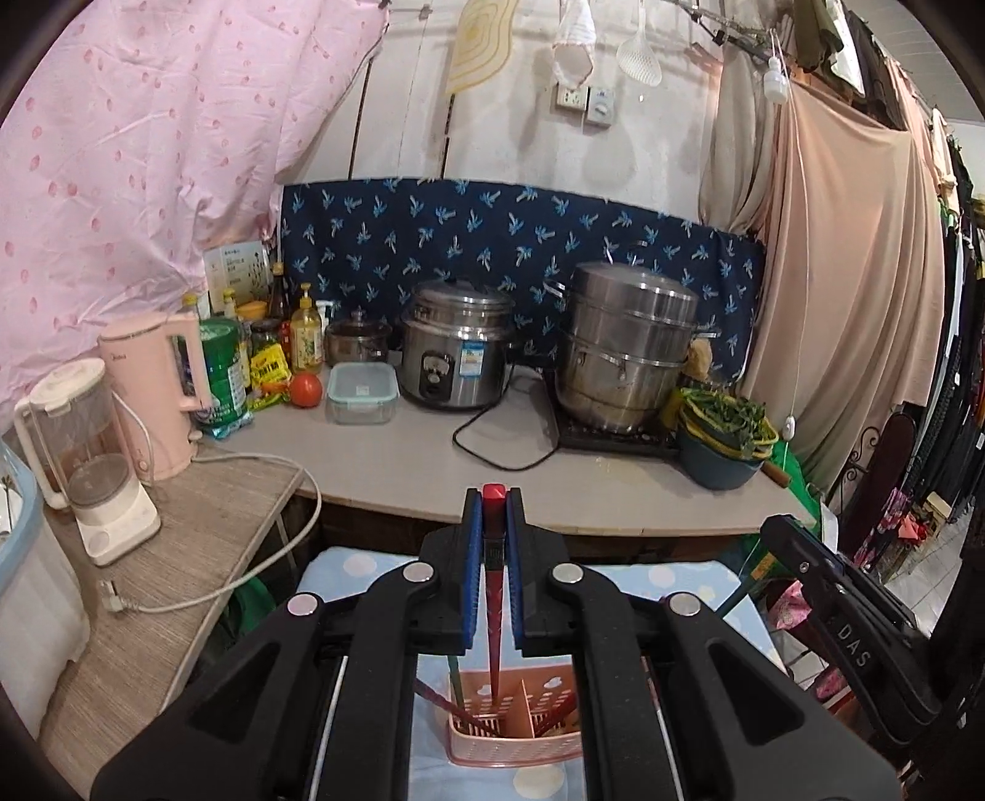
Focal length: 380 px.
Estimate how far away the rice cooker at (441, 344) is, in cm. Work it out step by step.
Real span ≈ 22.6 cm
Edge pixels: (403, 342), (507, 350)
Apparent span = √((507 − 403)² + (350 − 342)²) = 104 px
Depth = focal length × real span ÷ apparent span = 380 × 22.6 ÷ 104 = 82.6 cm
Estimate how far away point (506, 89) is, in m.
0.836
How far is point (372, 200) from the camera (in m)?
0.891
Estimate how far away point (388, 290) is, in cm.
102.9
